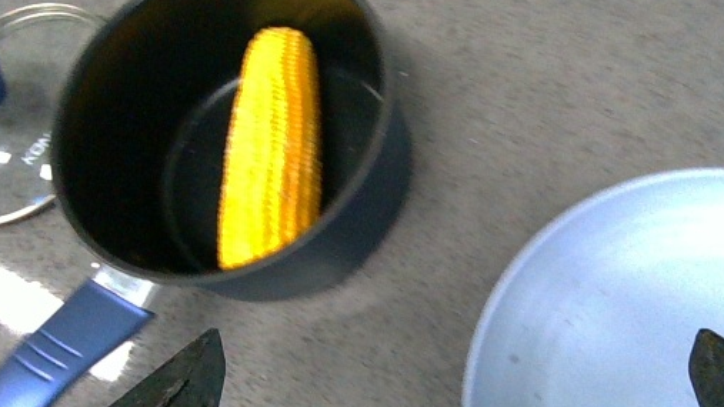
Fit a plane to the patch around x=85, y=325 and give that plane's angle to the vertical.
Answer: Around 66 degrees
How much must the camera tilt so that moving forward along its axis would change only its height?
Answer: Around 26 degrees
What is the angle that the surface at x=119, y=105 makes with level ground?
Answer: Around 89 degrees
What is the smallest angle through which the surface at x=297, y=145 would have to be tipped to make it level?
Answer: Around 52 degrees
